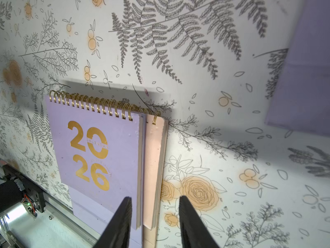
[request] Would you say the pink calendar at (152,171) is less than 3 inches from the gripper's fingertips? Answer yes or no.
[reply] Yes.
